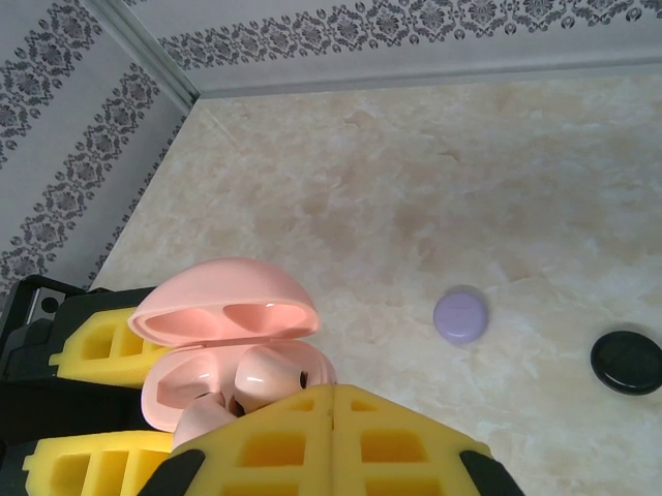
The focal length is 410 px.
Depth comparison of the black case at <627, 362> and the table at <414, 154>: the farther is the table.
The surface at <178, 72> appears at a camera distance of 30.4 inches.
Comparing how far the surface at <219, 293> and the surface at <598, 239> are from the camera, the nearer is the surface at <219, 293>.
The camera sees the surface at <518, 86> at a depth of 19.3 inches.
The estimated distance from the black case at <627, 362> to the purple case at <460, 314> is 5.1 inches.
The purple case at <460, 314> sits 14.8 inches from the camera.
The distance from the camera to the surface at <620, 35> is 17.4 inches.
In the depth comparison of the surface at <430, 51> and the surface at <247, 136>, the closer one is the surface at <430, 51>.
